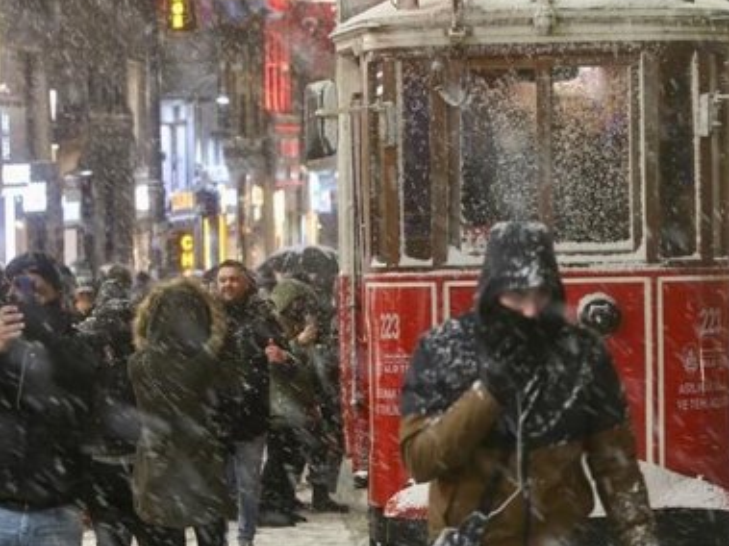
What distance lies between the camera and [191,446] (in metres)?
12.2

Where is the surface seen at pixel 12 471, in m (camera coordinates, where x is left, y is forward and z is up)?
(1.20, 9.01, -0.68)

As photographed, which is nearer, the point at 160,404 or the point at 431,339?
the point at 431,339

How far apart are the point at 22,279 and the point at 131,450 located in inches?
113

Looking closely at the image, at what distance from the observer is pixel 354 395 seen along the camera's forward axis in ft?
43.9

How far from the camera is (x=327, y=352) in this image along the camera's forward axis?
1925 cm

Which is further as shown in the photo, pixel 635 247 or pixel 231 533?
pixel 231 533

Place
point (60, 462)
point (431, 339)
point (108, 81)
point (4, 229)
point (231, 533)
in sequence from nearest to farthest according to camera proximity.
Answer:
point (431, 339), point (60, 462), point (231, 533), point (4, 229), point (108, 81)

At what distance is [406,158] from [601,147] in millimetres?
956

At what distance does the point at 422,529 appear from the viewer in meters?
12.8

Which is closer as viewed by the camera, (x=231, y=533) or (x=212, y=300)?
(x=212, y=300)

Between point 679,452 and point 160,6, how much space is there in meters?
40.1

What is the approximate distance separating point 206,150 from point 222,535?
171ft

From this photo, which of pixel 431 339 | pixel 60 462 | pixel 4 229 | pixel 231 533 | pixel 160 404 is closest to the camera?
pixel 431 339

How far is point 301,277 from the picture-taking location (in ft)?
69.8

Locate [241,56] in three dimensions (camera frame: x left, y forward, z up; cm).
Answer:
(325, 7036, 573)

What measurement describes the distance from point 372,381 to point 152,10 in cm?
4282

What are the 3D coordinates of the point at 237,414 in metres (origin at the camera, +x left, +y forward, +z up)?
(0.69, 14.21, -0.76)

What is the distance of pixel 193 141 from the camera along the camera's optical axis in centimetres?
6224

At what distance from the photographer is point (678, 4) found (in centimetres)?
1289

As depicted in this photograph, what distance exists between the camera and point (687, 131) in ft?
42.3

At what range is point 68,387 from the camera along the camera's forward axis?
364 inches

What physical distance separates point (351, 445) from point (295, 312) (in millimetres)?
5532
